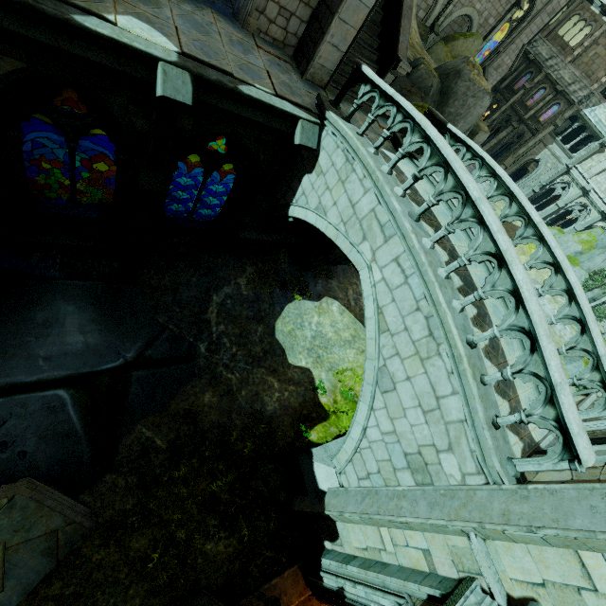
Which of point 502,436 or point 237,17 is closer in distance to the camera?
point 502,436

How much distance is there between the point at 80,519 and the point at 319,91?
12305mm

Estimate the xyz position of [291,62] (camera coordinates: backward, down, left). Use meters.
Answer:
(-8.58, -6.82, 0.34)

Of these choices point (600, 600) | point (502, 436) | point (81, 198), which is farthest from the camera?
point (81, 198)

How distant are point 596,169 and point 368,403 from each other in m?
40.5

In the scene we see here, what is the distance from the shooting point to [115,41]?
16.8 ft

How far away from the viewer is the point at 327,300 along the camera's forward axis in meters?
13.8

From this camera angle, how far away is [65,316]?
27.9 ft

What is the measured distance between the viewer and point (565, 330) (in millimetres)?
25938

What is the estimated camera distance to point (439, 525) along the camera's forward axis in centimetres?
518

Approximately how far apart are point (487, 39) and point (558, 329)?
2533 centimetres

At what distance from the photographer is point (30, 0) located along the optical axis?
14.6 feet

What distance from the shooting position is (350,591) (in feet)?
21.4

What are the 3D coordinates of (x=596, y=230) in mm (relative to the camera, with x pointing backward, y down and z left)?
(-31109, -7437, -30089)

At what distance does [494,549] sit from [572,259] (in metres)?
37.0

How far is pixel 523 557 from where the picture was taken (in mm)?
4422

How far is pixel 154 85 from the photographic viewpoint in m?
6.01

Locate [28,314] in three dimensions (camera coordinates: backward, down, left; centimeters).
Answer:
(-809, 32, 732)

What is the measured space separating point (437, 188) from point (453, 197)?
1.22 ft

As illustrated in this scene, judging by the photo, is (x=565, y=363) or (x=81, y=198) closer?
(x=81, y=198)

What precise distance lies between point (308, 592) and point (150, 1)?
13.8 m

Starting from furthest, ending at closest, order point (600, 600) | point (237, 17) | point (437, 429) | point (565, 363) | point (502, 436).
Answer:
1. point (565, 363)
2. point (237, 17)
3. point (437, 429)
4. point (502, 436)
5. point (600, 600)

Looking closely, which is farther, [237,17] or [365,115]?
[365,115]
